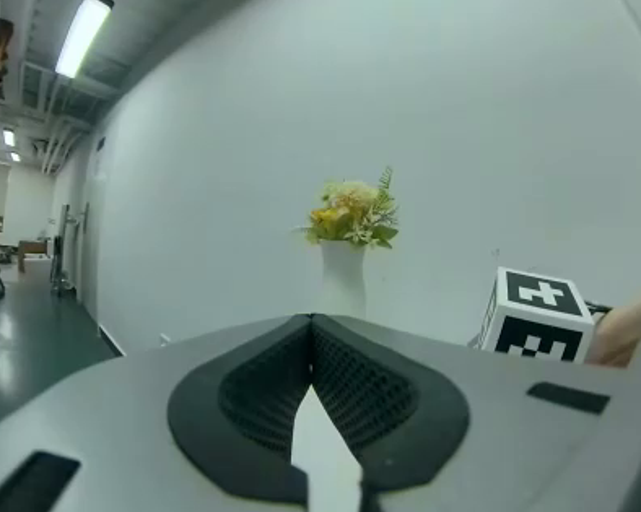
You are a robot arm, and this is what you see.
Prompt: How far is pixel <431, 4> from where the picture was taken (inches)? Answer in JSON.
Response: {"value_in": 16.7}

Prompt: pixel <104, 182> further from lens than pixel <168, 75>
Answer in JSON.
Response: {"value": true}

Prompt: distance from camera to pixel <301, 78> (inches)? Answer in JSON.
Response: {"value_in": 25.7}

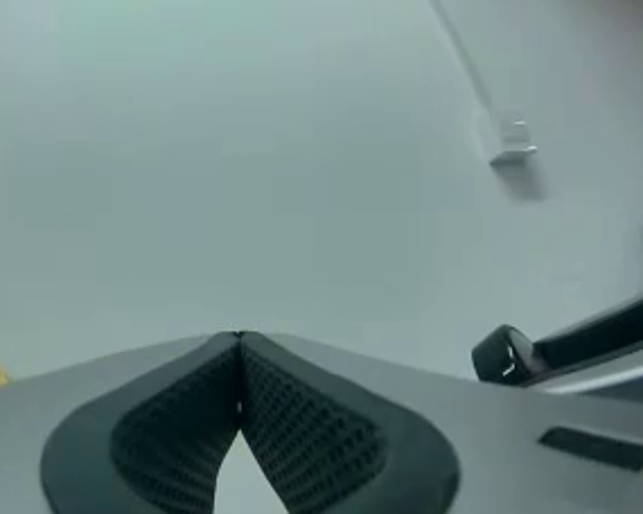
Prompt: How far is pixel <188, 192> from where the picture was taken (inches)? Answer in JSON.
Response: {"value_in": 17.5}

Prompt: pixel <258, 476> further from lens than pixel <319, 145>
Answer in JSON.
Response: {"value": false}

Prompt: distance from camera to pixel <91, 282> (inches)? Answer in JSON.
Response: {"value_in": 15.5}

